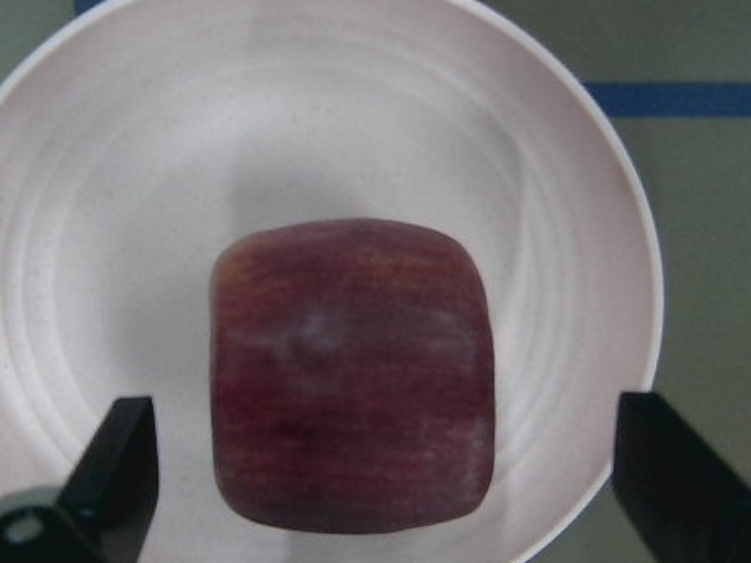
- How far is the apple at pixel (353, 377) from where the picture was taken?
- ~0.153 m.
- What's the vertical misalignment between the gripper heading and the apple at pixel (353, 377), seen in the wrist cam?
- Up by 0.010 m.
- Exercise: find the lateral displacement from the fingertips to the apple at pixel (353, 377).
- Left by 0.006 m.
